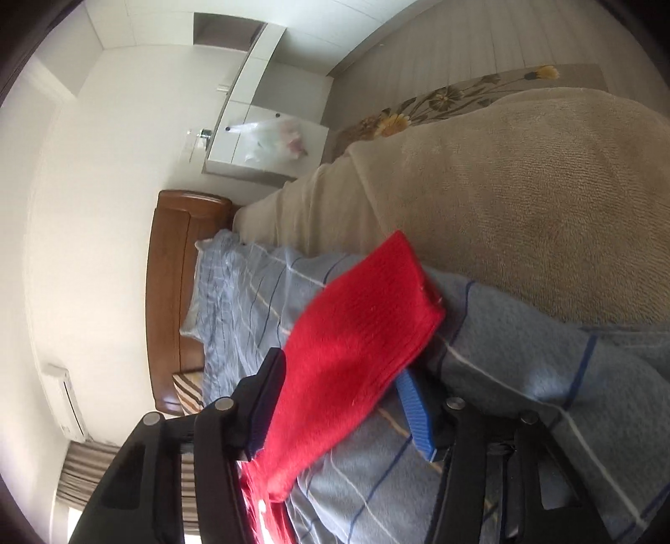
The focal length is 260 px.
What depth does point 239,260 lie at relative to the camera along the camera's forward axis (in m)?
0.644

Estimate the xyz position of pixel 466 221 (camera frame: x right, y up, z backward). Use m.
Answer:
(0.059, 0.031, -0.105)

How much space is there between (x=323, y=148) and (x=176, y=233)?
3.660 feet

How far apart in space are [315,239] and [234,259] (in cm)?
56.4

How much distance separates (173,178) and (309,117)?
112.7 centimetres

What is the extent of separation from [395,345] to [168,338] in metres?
1.956

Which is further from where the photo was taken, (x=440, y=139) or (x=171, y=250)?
(x=171, y=250)

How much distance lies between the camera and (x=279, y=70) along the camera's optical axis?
1502 millimetres

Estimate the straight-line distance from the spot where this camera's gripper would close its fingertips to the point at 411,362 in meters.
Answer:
0.043

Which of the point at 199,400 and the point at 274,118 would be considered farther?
the point at 199,400

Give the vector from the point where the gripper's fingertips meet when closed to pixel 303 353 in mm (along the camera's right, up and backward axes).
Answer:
(-20, 1, -3)

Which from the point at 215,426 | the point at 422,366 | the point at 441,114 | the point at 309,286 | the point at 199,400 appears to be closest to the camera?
the point at 215,426

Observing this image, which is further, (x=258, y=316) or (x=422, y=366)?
(x=258, y=316)

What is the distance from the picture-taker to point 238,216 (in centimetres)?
129.2

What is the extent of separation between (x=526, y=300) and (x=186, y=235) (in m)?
1.808

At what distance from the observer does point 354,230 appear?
19.6 cm

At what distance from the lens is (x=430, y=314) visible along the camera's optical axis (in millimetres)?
90

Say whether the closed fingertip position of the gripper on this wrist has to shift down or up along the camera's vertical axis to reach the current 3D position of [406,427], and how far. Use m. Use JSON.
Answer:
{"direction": "down", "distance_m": 0.019}

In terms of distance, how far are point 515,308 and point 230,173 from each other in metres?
1.795

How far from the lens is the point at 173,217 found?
4.683ft

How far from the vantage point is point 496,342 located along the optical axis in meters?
0.074

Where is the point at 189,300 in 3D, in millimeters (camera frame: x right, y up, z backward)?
(-1028, -90, -1557)

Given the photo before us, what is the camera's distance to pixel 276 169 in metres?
1.341

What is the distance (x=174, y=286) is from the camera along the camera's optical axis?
150.8cm

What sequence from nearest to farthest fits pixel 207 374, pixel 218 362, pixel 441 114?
pixel 441 114 < pixel 218 362 < pixel 207 374

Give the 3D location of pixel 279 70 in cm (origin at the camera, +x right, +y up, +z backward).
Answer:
(-48.1, 176.7, -150.2)

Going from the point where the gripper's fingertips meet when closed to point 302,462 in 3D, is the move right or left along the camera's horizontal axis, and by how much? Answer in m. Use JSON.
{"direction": "left", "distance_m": 0.023}
